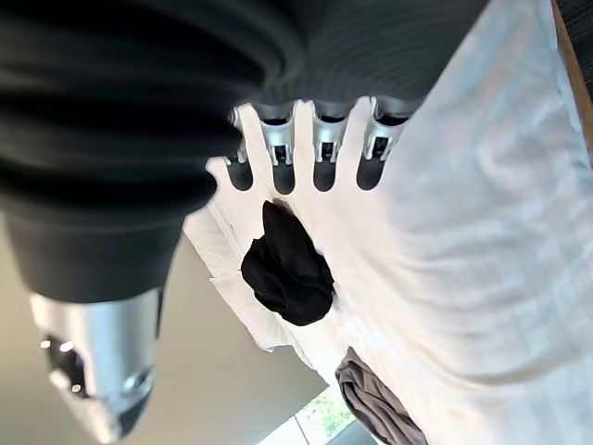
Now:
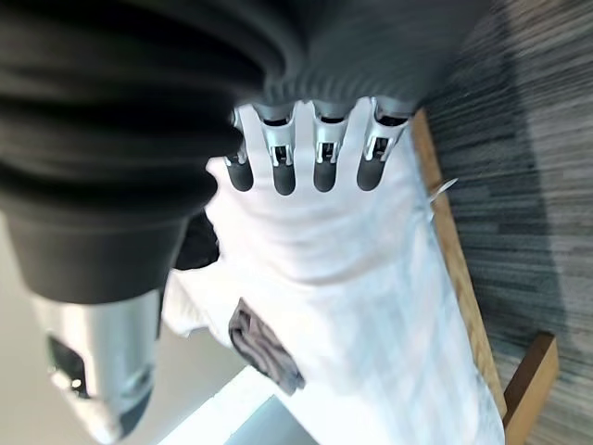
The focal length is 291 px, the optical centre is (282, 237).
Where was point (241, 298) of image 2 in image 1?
[351, 348]
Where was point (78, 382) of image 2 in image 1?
on the gripper
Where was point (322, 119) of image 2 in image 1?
on the gripper
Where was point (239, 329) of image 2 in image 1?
[351, 383]
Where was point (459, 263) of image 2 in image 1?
out of view
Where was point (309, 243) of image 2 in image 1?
[483, 332]
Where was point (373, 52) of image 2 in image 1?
on the gripper
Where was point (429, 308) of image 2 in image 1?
out of view
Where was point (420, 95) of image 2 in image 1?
on the gripper
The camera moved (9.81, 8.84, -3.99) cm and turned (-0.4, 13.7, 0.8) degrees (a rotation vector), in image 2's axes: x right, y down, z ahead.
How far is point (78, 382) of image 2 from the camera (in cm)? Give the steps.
Match in image 1: it moves with the camera, so can't triangulate
Depth ≈ 7.0 cm
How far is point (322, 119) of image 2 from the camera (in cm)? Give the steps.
Match in image 1: it moves with the camera, so can't triangulate
Depth ≈ 13.6 cm
